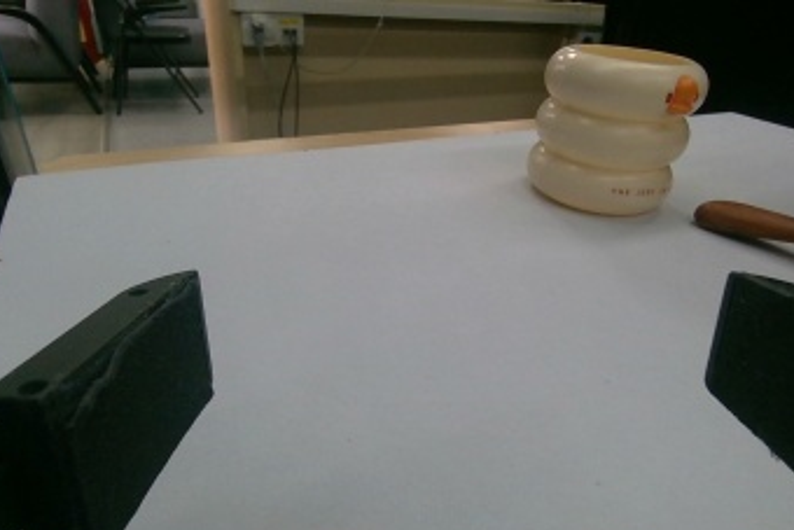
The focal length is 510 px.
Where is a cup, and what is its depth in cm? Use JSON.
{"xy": [615, 129], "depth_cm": 32.1}
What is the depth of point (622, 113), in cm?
31.4
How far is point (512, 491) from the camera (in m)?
0.162
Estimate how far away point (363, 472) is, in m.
0.164
